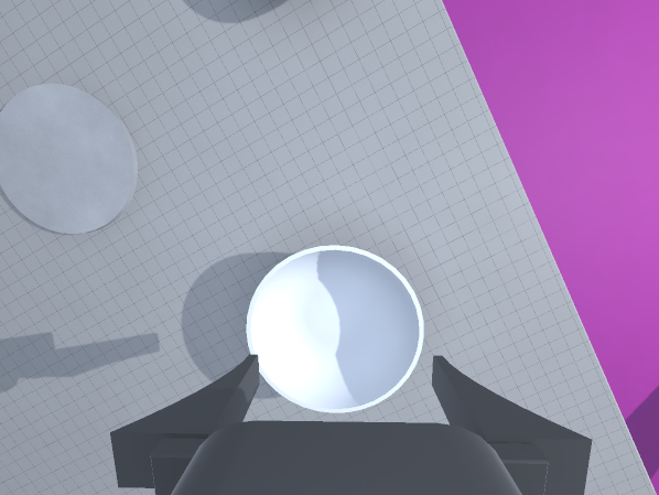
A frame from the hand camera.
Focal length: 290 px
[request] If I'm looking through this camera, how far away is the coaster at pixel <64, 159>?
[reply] 21 cm
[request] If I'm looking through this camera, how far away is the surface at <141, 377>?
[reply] 24 cm
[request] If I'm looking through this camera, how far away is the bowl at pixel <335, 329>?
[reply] 22 cm
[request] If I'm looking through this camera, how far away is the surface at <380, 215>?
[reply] 21 cm
